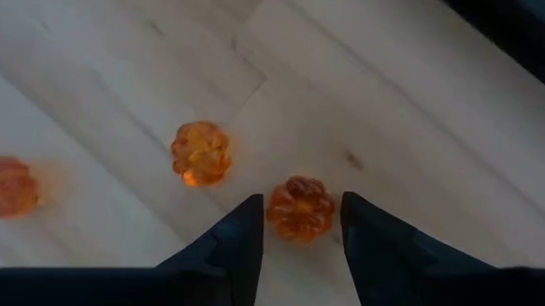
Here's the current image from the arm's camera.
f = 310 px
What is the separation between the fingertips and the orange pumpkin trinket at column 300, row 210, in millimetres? Approx. 4 millimetres.
